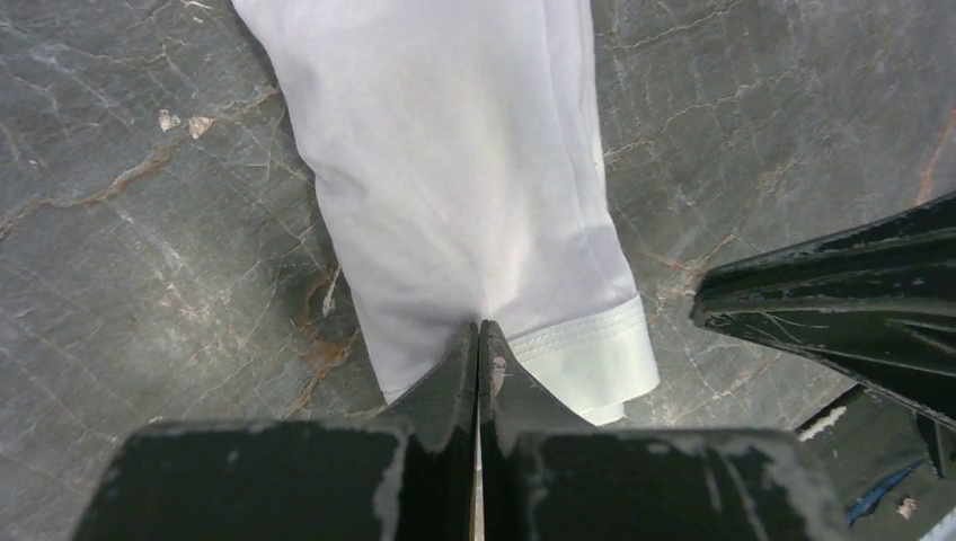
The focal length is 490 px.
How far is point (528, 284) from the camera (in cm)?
15.2
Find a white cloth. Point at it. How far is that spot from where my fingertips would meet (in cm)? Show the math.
Where the fingertips would meet: at (479, 333), depth ≈ 14.9 cm
White cloth: at (440, 87), depth ≈ 13.6 cm
Forward = object depth - fingertip depth = 13.6 - 14.9 = -1.3 cm
Right of the fingertips ≈ -1.1 cm
Down from the fingertips ≈ -7.0 cm
Total distance = √(forward² + right² + down²) = √((-1.3)² + (-1.1)² + (-7.0)²) = 7.2 cm
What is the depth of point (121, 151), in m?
0.12
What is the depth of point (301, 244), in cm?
14.3
